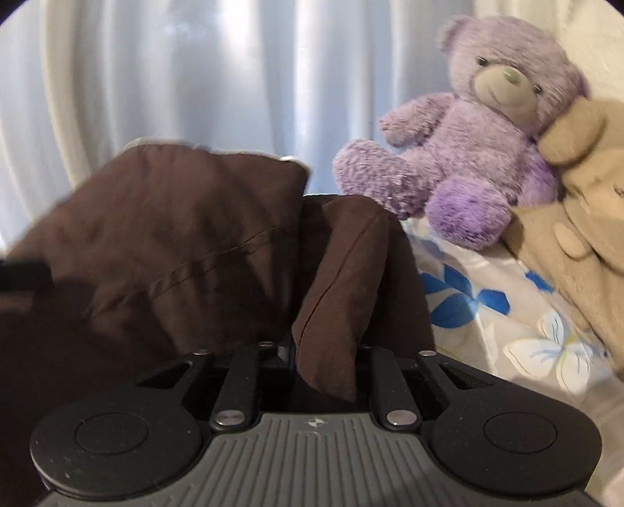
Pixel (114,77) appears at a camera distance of 15.2 inches.
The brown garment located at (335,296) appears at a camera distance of 4.0 inches.
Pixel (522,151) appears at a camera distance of 11.1 inches.
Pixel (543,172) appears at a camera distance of 10.8 inches.
